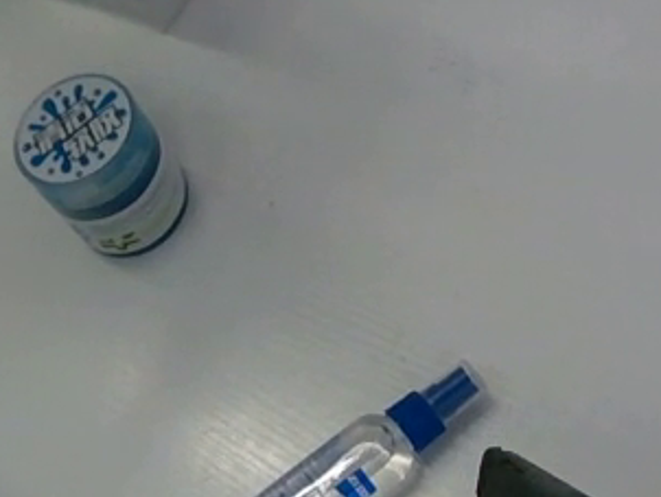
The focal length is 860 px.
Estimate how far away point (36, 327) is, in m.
0.450
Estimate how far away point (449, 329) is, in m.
0.388
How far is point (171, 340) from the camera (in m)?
0.426
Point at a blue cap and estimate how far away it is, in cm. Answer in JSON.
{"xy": [425, 414], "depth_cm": 35.5}
